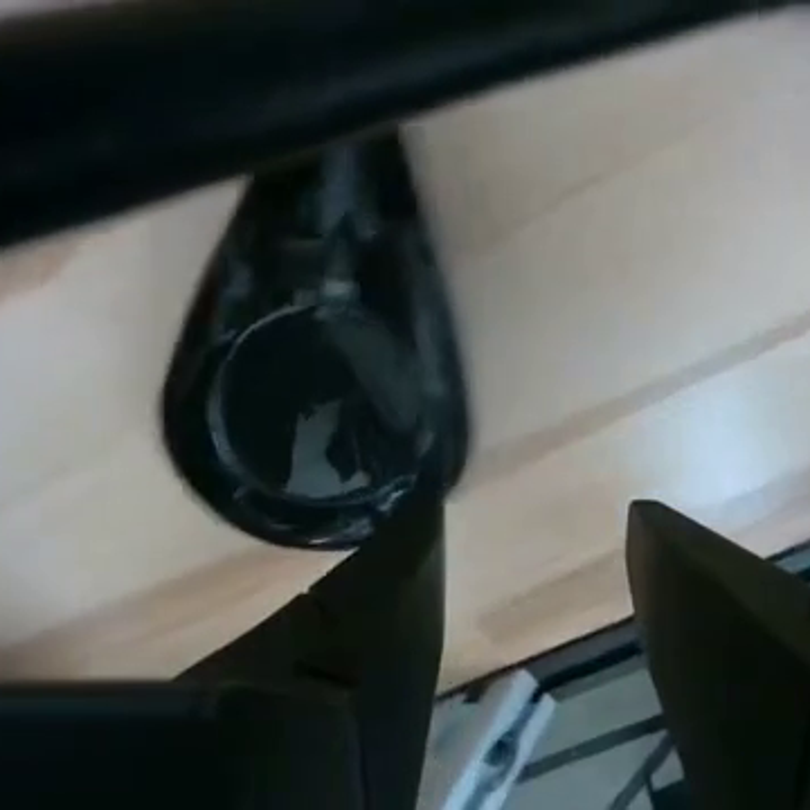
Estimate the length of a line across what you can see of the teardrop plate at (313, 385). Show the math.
True size ~ 5.0 cm
Opposite edges: (163, 395), (450, 317)
Size in pixels = sqrt((450 - 163)**2 + (395 - 317)**2) = 297 px
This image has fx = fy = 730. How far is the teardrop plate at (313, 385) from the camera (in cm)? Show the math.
Depth = focal length * true size / size in pixels = 730 * 5.0 / 297 = 12.3 cm
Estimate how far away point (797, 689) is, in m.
0.062
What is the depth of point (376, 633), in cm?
6.6
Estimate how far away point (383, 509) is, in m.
0.137
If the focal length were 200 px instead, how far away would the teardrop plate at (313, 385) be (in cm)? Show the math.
Depth = focal length * true size / size in pixels = 200 * 5.0 / 297 = 3.4 cm
